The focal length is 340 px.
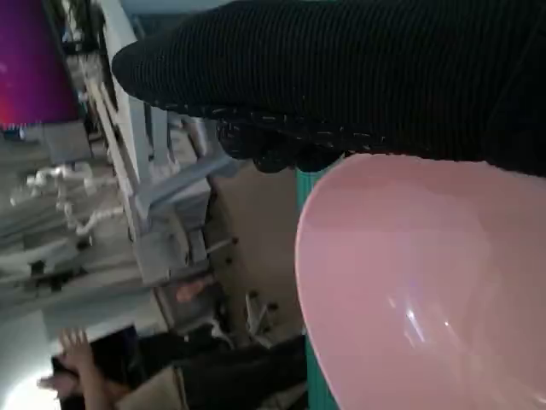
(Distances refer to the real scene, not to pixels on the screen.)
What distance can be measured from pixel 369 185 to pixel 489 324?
9.9 centimetres

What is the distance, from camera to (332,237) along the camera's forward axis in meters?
0.20

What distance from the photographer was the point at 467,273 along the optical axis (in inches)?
7.16

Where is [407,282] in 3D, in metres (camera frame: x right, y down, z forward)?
(0.081, 0.047, 0.204)

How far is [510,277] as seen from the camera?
165mm

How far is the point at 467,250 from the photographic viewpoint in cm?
17.7

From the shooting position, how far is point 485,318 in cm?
18.1

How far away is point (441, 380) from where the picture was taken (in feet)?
0.63

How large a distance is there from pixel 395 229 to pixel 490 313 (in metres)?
0.06

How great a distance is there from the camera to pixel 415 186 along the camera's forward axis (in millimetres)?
160

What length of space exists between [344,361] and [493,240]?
0.366ft

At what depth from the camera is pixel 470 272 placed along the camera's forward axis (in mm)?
181

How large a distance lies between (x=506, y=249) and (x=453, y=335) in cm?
6.4

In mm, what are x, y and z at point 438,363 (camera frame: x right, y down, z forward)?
(96, 92, 197)

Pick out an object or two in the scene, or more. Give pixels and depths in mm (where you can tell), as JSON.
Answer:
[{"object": "glove", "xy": [358, 76]}, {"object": "pink bowl", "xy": [427, 282], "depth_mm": 199}]

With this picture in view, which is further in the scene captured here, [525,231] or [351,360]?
[351,360]
